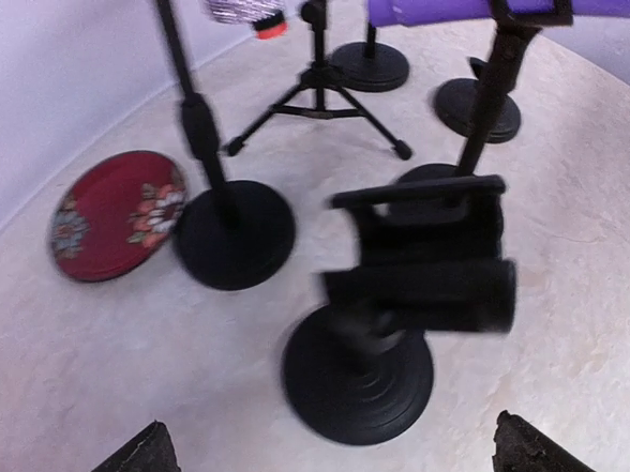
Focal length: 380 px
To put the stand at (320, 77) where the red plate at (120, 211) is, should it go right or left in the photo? left
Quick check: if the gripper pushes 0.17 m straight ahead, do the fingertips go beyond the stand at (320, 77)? no
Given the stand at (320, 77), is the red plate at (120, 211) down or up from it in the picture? down
